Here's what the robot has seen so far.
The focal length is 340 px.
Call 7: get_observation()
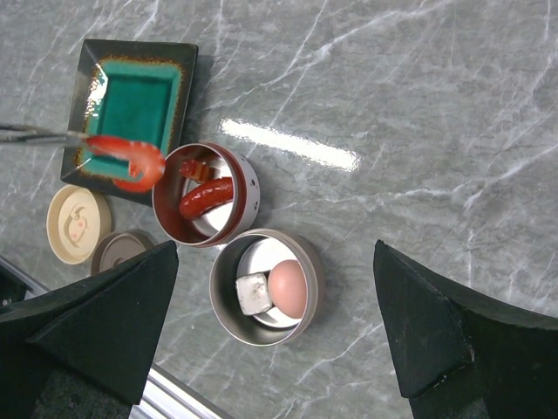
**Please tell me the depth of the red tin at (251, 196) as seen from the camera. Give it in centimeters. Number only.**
36.9

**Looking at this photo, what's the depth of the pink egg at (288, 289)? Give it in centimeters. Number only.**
33.1

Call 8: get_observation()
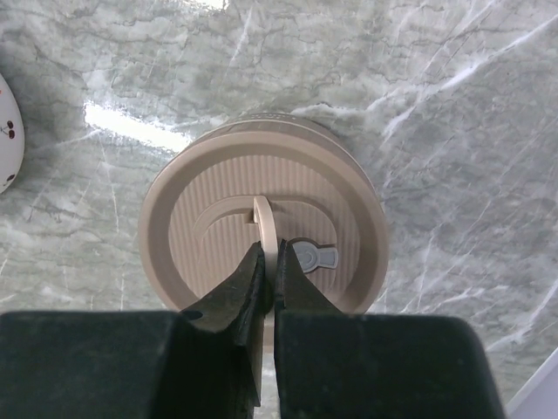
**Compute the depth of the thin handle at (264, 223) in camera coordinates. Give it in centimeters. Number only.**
14.1

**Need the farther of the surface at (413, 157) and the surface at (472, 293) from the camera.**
surface at (472, 293)

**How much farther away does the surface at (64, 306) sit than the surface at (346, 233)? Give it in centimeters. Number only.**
10.1

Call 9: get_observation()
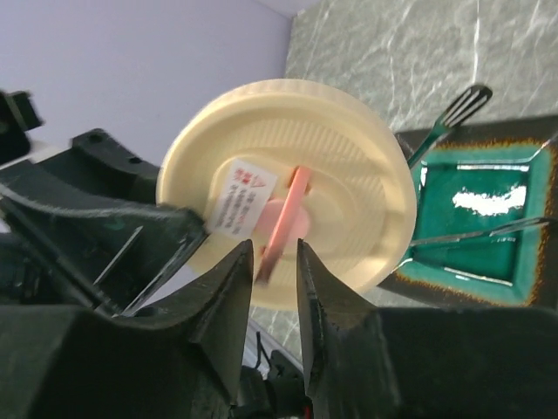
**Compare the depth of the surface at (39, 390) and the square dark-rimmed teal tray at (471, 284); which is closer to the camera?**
surface at (39, 390)

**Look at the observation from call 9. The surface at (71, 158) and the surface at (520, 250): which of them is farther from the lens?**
surface at (520, 250)

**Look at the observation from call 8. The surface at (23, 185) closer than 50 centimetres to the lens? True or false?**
true

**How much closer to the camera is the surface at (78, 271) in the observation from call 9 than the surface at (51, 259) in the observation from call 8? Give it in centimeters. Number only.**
6.6

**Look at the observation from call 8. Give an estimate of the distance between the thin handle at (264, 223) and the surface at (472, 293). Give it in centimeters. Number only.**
17.3

